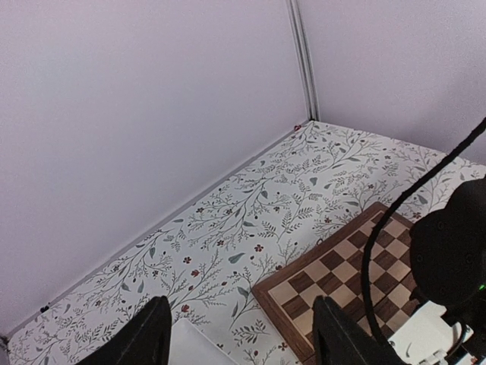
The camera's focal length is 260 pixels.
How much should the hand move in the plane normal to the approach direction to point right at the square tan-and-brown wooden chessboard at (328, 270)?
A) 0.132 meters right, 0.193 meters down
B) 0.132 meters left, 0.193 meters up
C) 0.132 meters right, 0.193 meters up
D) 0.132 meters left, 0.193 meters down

A) 0.132 meters right, 0.193 meters down

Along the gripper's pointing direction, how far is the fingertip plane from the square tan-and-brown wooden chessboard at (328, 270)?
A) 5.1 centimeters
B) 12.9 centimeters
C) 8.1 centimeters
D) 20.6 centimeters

D) 20.6 centimeters

